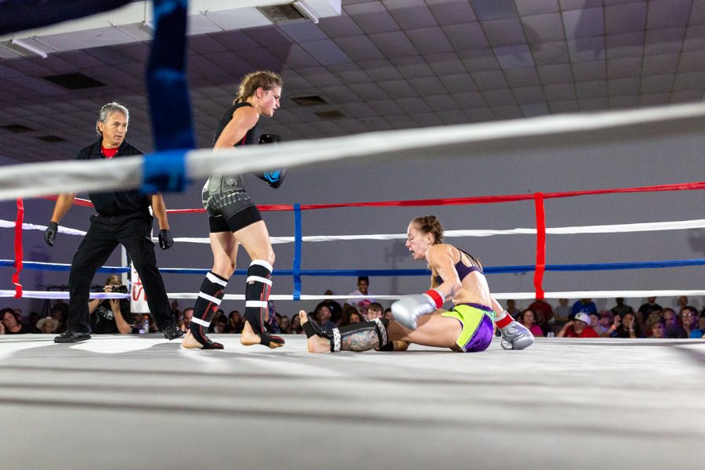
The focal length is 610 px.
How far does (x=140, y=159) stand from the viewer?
70 centimetres

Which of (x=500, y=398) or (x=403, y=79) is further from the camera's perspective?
(x=403, y=79)

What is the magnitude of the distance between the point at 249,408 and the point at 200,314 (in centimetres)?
135

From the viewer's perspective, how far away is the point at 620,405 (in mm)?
1043

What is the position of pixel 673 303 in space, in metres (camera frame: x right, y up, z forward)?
(3.68, -0.79, 7.05)

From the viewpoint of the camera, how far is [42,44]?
18.5 ft

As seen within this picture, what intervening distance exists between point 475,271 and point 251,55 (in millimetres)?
4600

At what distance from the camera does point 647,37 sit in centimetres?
565

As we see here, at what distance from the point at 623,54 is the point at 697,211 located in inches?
89.4

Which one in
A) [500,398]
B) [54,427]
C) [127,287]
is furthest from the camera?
[127,287]

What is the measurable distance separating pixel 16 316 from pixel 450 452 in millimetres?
6827

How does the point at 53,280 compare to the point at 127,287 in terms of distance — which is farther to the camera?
the point at 53,280

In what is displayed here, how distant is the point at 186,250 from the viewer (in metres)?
9.53

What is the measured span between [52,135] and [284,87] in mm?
3886

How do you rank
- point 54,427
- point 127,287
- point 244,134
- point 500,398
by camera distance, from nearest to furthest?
1. point 54,427
2. point 500,398
3. point 244,134
4. point 127,287

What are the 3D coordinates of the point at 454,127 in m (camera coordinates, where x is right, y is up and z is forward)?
(0.11, 0.11, 0.64)

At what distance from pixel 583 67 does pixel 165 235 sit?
509cm

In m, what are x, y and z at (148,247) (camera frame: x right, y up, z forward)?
(-0.88, -0.05, 2.66)

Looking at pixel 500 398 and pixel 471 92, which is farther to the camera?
pixel 471 92

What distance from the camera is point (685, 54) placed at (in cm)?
601

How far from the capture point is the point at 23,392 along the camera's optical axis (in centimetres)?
122

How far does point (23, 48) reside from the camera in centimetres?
570

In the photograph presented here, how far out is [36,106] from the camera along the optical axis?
24.9ft
